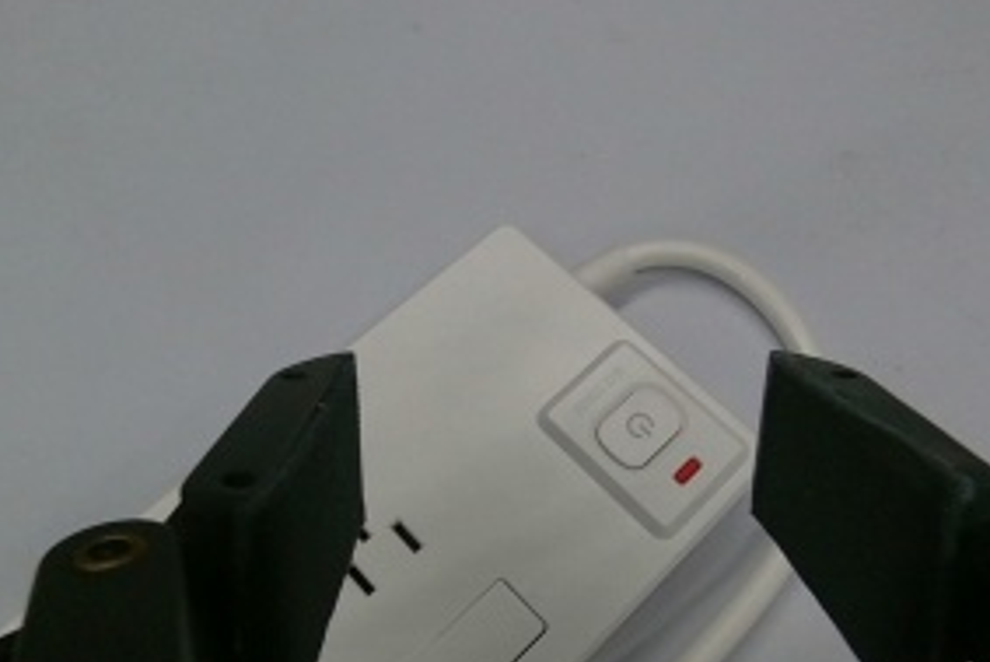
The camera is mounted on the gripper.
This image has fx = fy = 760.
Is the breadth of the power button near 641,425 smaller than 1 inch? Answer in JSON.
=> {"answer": true}
